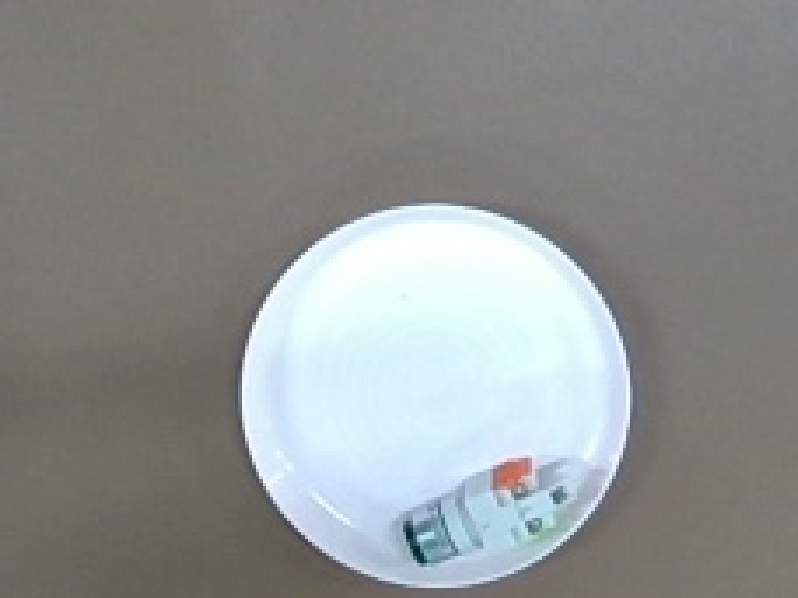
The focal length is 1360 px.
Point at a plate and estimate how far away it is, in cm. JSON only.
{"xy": [435, 344], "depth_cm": 65.2}
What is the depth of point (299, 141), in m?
0.644
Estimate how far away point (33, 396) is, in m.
0.666
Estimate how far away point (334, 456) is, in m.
0.661
